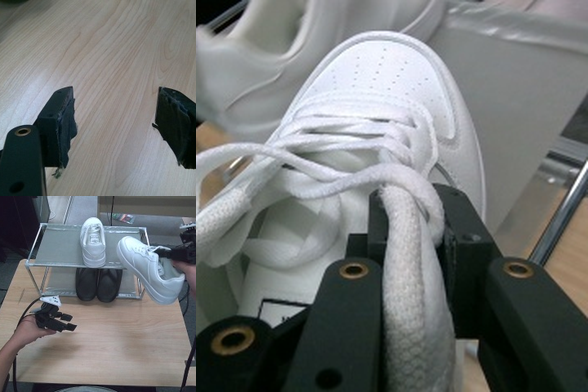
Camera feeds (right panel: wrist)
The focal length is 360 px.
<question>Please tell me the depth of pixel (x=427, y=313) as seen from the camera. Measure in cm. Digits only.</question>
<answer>6.9</answer>
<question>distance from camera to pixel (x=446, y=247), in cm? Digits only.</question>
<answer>8.5</answer>
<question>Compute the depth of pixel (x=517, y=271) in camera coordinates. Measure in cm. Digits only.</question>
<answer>7.4</answer>
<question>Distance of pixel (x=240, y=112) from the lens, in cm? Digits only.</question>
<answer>24.0</answer>
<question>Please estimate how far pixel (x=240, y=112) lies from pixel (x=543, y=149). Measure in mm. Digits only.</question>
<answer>212</answer>
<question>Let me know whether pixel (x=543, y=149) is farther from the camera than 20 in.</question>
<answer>No.</answer>
